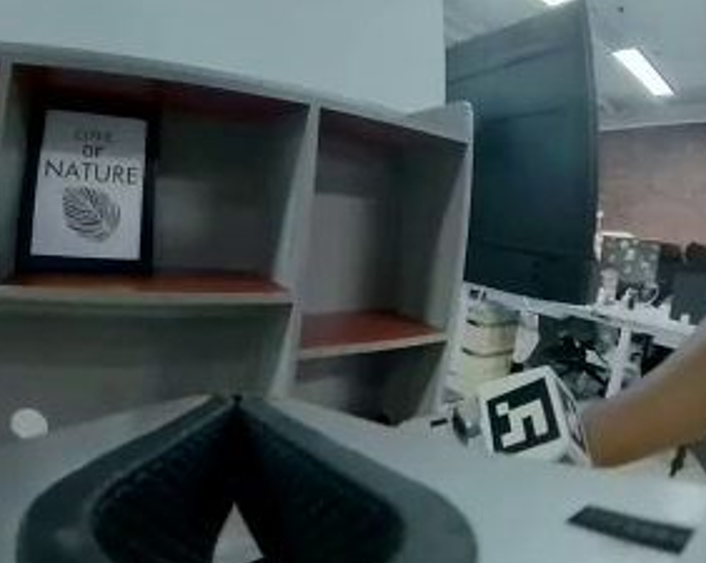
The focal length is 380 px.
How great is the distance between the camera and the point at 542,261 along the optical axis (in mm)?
926

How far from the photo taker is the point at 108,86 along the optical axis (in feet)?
0.951

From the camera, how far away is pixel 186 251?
1.471 feet

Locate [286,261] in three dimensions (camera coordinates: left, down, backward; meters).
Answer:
(0.073, -0.022, -0.425)

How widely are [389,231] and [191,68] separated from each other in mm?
395

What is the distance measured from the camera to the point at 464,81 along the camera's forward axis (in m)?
1.038

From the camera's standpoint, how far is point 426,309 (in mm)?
609

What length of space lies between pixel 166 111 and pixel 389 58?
15.16 inches

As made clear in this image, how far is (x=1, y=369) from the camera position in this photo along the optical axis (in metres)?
0.339

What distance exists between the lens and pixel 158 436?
0.083 m

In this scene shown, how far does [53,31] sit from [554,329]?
3.115 metres

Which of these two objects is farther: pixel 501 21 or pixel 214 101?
pixel 501 21

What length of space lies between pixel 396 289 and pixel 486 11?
299.6 centimetres

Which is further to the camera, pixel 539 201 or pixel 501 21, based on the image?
pixel 501 21

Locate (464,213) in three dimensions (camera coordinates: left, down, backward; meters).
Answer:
(-0.160, -0.092, -0.547)

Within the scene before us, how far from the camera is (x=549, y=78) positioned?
0.843 m

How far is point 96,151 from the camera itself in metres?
0.340

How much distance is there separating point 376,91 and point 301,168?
10.82 inches

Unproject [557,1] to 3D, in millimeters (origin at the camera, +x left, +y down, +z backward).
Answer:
(-1272, -1485, -1799)

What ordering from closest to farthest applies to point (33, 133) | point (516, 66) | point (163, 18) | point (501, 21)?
point (33, 133), point (163, 18), point (516, 66), point (501, 21)

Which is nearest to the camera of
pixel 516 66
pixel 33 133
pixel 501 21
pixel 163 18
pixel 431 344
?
pixel 33 133

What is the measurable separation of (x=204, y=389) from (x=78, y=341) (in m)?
0.189
